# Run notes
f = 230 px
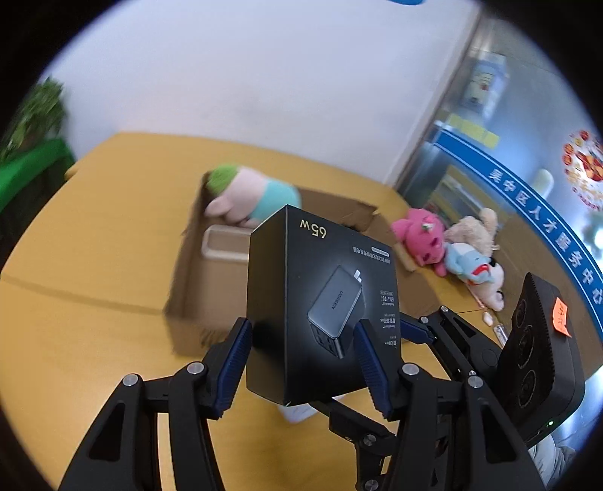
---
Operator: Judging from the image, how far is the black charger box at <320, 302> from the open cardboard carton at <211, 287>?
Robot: 26.7 centimetres
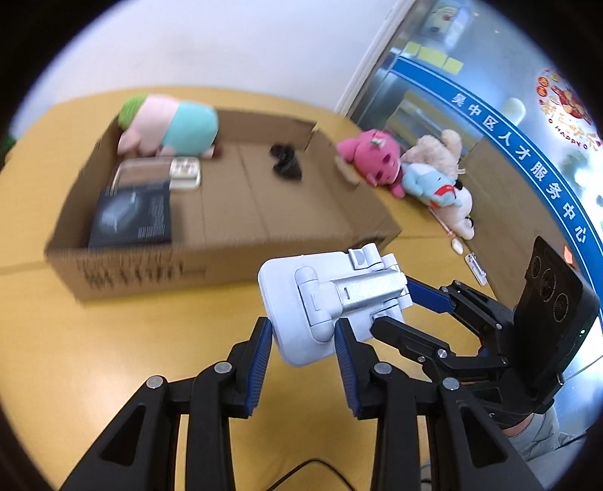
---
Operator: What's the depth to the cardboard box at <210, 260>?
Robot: 20.5 centimetres
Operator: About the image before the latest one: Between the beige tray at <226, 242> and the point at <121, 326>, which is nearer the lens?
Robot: the point at <121, 326>
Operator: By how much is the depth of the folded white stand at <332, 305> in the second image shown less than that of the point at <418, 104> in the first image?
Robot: 69.0 centimetres
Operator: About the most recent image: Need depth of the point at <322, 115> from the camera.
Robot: 84.3 centimetres
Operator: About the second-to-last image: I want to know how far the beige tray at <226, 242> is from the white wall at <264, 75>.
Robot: 70.5 centimetres
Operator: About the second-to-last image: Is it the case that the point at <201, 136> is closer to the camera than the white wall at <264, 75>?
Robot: no
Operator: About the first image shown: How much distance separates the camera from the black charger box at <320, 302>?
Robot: 10.6 centimetres
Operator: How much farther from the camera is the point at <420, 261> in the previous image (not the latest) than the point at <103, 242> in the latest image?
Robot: 44.6 centimetres
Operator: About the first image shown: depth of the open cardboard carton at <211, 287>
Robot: 32.8 centimetres
